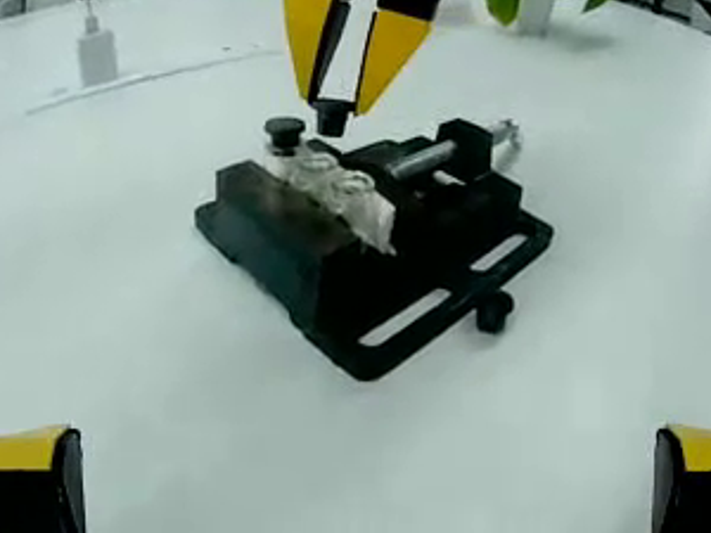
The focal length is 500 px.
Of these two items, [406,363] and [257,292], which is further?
[257,292]

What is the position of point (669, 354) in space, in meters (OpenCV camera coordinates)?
(0.150, 0.045, 0.205)

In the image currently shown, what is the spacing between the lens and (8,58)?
1.651ft

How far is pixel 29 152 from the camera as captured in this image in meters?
0.311

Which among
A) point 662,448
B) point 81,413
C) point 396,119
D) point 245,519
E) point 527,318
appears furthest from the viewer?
point 396,119

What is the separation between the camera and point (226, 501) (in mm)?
146

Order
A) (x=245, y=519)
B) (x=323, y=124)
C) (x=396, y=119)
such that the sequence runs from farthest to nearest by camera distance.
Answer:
(x=396, y=119)
(x=323, y=124)
(x=245, y=519)

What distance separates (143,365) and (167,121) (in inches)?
9.37

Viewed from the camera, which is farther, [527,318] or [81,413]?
[527,318]

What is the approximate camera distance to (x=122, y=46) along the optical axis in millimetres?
528

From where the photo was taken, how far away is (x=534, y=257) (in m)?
0.254

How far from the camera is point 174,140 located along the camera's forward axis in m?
0.332

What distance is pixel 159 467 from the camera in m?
0.151

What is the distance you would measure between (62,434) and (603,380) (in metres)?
0.198

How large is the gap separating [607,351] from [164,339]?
7.62 inches

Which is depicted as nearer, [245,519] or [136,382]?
[245,519]

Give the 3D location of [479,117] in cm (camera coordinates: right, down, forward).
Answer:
(10.7, -12.7, 40.6)

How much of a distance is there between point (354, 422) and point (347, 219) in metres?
0.079

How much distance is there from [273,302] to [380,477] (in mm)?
94

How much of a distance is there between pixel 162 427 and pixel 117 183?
181 millimetres

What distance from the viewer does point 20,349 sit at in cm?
17.9

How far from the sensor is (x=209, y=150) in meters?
0.325

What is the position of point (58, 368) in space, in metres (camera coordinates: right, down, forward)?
(-0.121, 0.044, 0.176)
